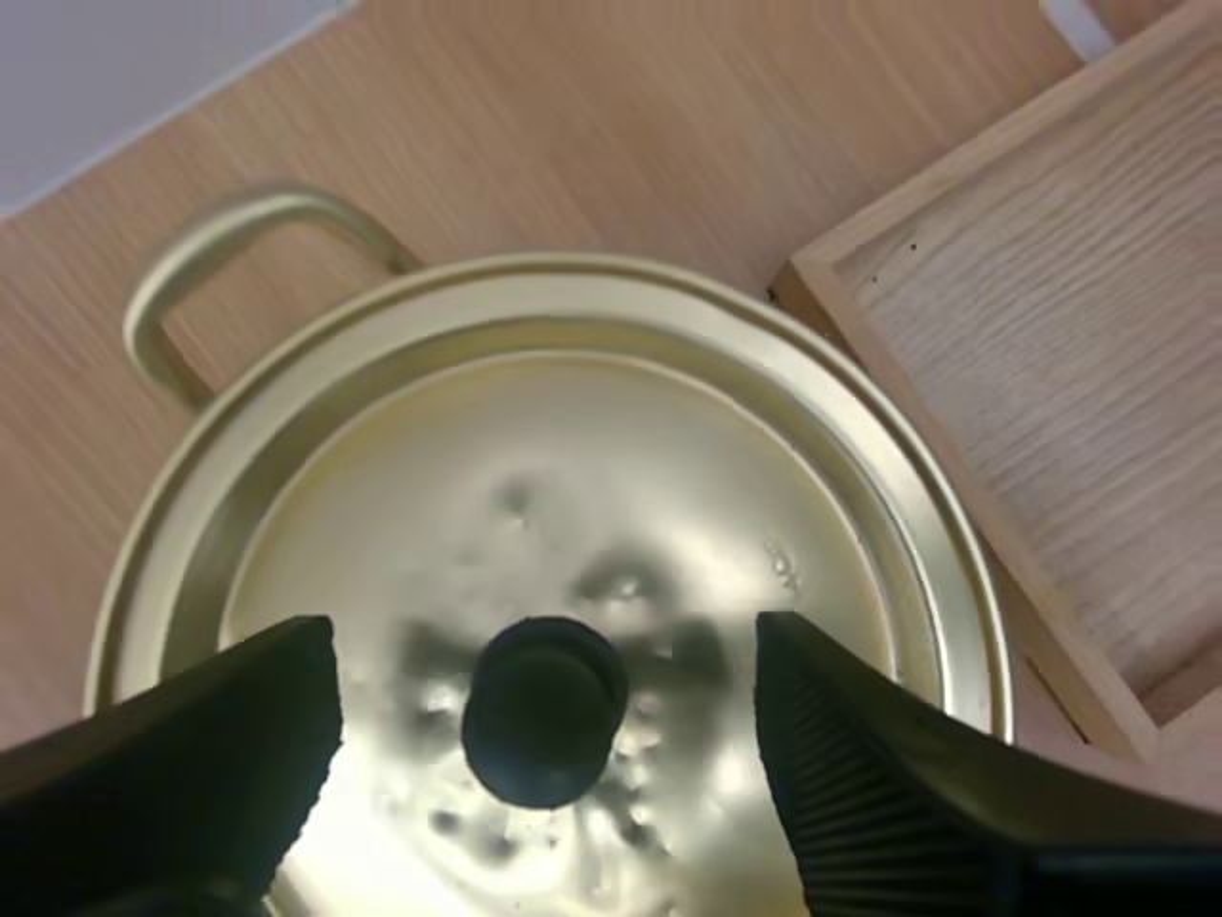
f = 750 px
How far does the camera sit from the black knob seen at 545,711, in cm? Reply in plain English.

Relative to the camera, the black knob seen at 545,711 sits at a depth of 11.2 centimetres.

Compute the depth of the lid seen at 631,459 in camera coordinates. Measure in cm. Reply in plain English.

The distance between the lens and the lid seen at 631,459 is 14.7 centimetres.

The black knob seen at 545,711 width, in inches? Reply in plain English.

The breadth of the black knob seen at 545,711 is about 0.9 inches.

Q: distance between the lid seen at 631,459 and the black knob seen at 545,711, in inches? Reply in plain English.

The segment joining the lid seen at 631,459 and the black knob seen at 545,711 has a length of 2.1 inches.

